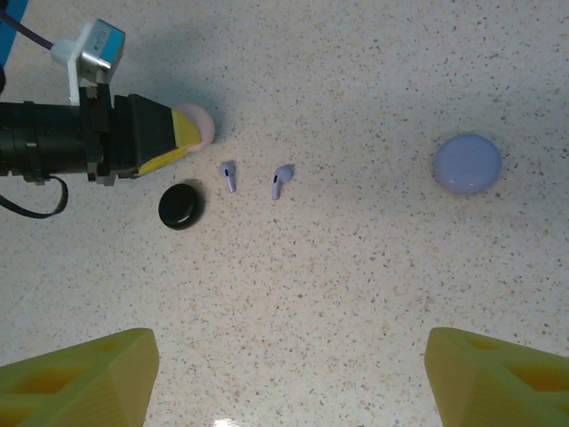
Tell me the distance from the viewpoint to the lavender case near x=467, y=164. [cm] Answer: 26.8 centimetres
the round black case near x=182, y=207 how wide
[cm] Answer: 4.9 centimetres
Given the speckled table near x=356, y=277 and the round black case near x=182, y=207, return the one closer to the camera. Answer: The speckled table
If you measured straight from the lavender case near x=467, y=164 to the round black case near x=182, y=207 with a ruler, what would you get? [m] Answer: 0.261 metres
